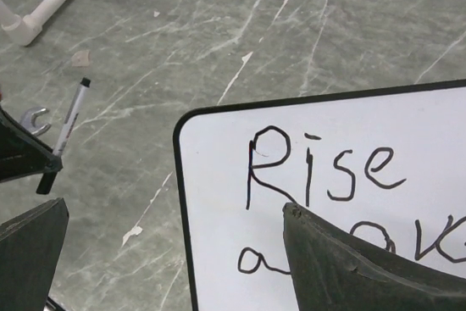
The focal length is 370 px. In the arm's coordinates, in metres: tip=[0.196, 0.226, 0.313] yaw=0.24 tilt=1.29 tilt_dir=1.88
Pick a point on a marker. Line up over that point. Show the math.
Marker: at (48, 177)
Spot straight below the gripper: (230, 271)
Offset right in the image ≈ -0.205 m
Offset up in the image ≈ 0.110 m
Image right, in the arm's axes = (cos(yaw), sin(yaw)) = (cos(0.24), sin(0.24)) = (0.971, 0.238)
Image up, in the arm's axes = (-sin(yaw), cos(yaw)) = (-0.238, 0.971)
Move = offset right × image right + offset up × image up = -0.205 × (0.971, 0.238) + 0.110 × (-0.238, 0.971) = (-0.225, 0.058) m
Target = tip + move = (0.196, 0.226) + (-0.225, 0.058) = (-0.029, 0.284) m
Length of the move = √((-0.225)² + 0.058²) = 0.232 m
Lined up to begin with (within 0.02 m)? 0.232 ≥ 0.02, so no
